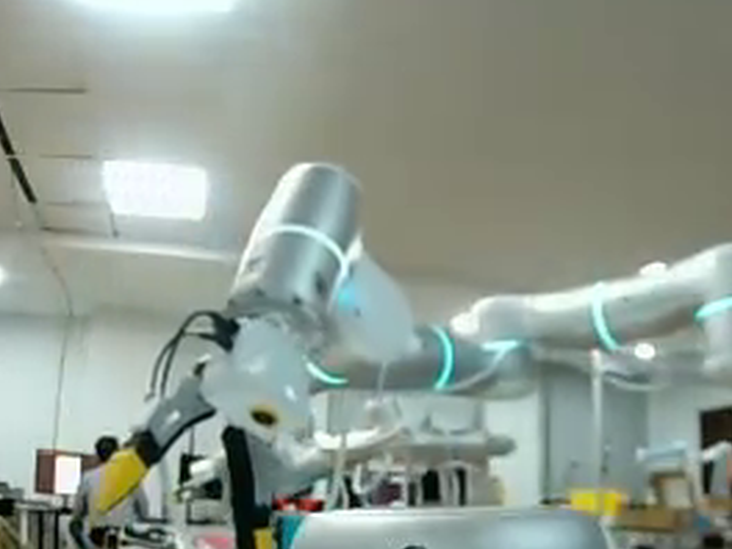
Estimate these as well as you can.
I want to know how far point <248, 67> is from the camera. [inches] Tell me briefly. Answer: Measured from the camera, point <248, 67> is 94.5 in away.
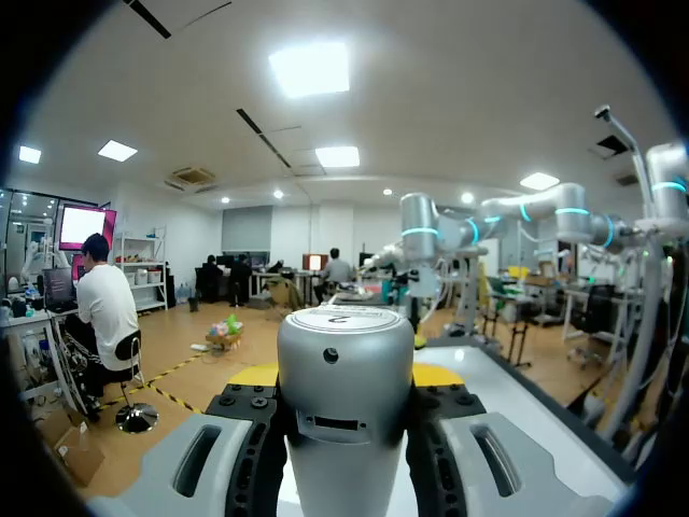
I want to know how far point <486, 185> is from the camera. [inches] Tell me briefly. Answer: Measured from the camera, point <486, 185> is 145.6 in away.
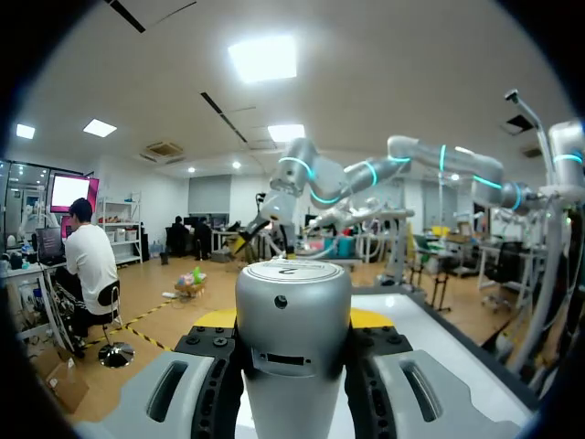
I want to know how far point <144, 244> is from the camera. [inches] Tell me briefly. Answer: Measured from the camera, point <144, 244> is 148.5 in away.
